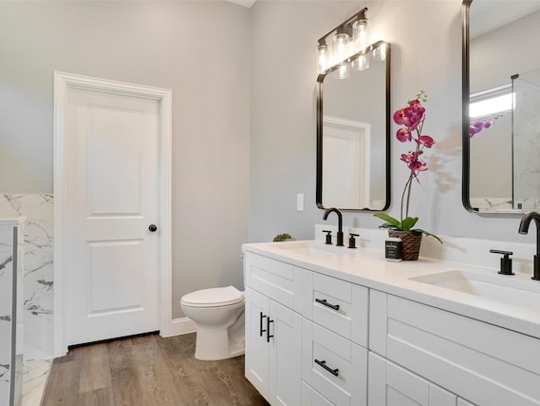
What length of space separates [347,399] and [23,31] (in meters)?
3.08

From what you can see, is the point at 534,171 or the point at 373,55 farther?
the point at 373,55

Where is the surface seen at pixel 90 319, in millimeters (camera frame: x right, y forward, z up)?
(-1432, 2640, -924)

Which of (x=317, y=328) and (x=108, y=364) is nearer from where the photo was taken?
(x=317, y=328)

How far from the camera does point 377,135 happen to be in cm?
175

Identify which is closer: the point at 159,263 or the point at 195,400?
the point at 195,400

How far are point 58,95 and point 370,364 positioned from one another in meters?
2.71

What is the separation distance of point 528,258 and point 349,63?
1.36 metres

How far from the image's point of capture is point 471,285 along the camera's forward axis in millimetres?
1154

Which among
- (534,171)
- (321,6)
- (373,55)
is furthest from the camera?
(321,6)

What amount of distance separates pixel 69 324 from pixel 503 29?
3.19 meters

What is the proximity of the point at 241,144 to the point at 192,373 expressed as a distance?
199cm

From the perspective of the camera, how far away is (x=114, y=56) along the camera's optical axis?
2.67 metres

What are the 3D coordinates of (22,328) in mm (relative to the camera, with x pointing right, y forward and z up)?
(-1390, 1859, -703)

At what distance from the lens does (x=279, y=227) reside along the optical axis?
8.80ft

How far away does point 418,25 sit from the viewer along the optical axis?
5.01 ft

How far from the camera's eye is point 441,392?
33.4 inches

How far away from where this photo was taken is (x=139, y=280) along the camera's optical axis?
2815 millimetres

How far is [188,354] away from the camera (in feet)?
8.11

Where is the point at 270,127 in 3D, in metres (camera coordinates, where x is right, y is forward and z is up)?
(0.01, 2.84, 0.65)

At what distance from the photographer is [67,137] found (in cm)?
253

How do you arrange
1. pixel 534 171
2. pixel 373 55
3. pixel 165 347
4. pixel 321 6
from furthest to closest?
pixel 165 347 → pixel 321 6 → pixel 373 55 → pixel 534 171

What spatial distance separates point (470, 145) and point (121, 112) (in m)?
2.56
